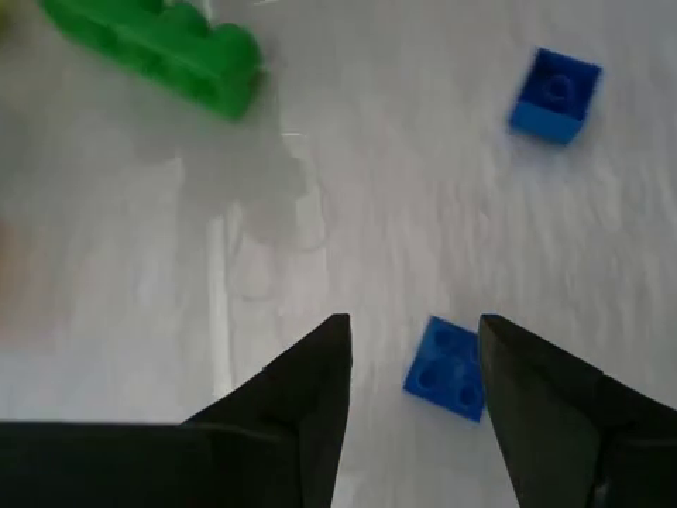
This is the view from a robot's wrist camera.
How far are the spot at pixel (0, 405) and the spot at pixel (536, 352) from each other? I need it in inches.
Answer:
About 9.4 inches
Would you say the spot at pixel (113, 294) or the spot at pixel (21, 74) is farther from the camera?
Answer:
The spot at pixel (21, 74)
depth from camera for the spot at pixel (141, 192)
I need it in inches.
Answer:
About 9.3 inches
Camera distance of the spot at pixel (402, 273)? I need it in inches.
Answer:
About 8.2 inches
